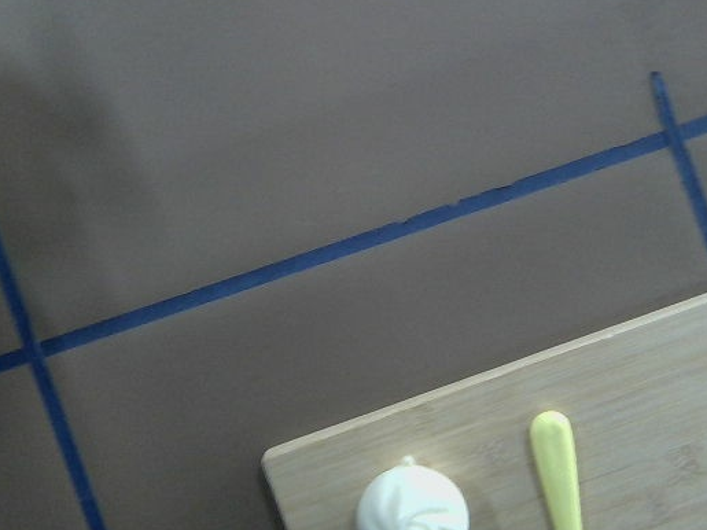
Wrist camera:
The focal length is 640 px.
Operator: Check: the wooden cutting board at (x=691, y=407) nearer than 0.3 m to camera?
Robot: no
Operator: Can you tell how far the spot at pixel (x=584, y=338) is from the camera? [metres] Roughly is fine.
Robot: roughly 0.36 m
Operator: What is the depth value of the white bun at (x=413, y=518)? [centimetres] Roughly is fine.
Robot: roughly 34 cm
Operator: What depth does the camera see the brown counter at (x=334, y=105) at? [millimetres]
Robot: roughly 378 mm
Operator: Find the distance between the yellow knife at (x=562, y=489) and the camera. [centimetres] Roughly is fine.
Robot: roughly 35 cm
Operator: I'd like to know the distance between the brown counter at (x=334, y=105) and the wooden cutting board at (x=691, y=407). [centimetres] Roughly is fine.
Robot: roughly 27 cm
